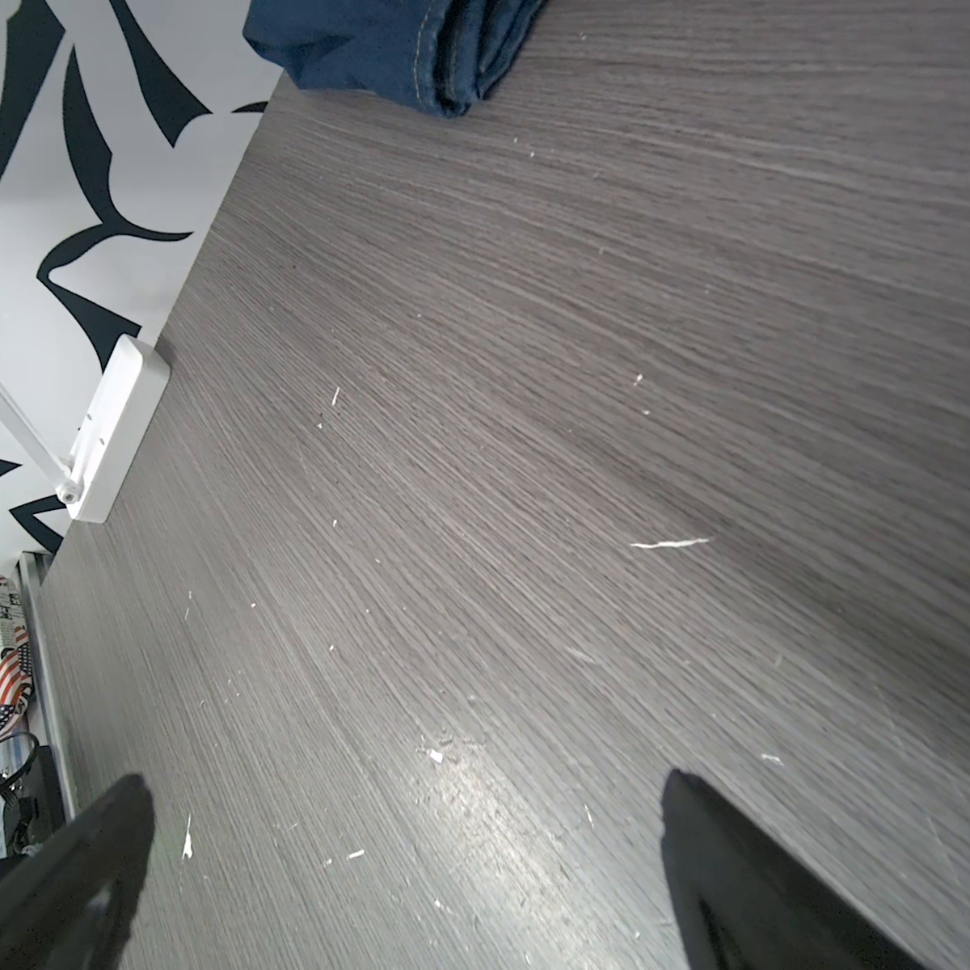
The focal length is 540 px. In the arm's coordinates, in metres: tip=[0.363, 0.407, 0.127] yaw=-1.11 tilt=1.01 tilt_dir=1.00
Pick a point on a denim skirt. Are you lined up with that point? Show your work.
Denim skirt: at (405, 51)
Spot straight below the gripper: (626, 757)
Error right in the image ≈ -0.057 m
Error up in the image ≈ 0.302 m
Image right, in the arm's axes = (cos(yaw), sin(yaw)) = (cos(-1.11), sin(-1.11)) = (0.445, -0.896)
Image up, in the arm's axes = (-sin(yaw), cos(yaw)) = (0.896, 0.445)
Move = error right × image right + error up × image up = -0.057 × (0.445, -0.896) + 0.302 × (0.896, 0.445) = (0.245, 0.185) m
Goal = tip + move = (0.363, 0.407) + (0.245, 0.185) = (0.608, 0.592) m
Length of the move = √(0.245² + 0.185²) = 0.307 m
Lined up (within 0.02 m)? 0.307 ≥ 0.02, so no
